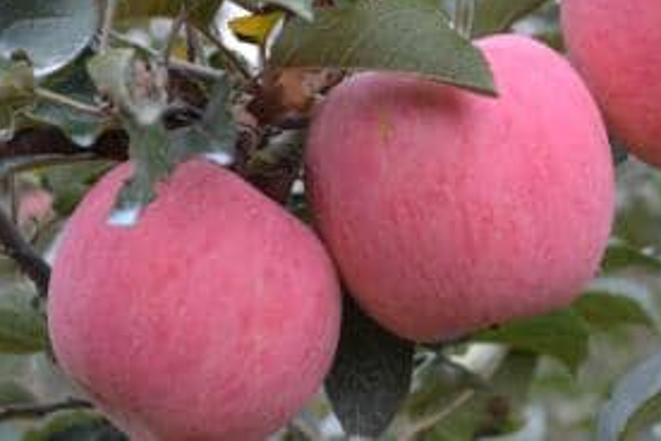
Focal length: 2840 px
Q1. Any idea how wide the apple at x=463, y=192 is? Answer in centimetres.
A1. 8.4

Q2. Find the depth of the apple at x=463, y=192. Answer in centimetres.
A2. 78.0

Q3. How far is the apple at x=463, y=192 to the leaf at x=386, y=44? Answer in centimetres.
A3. 4.6

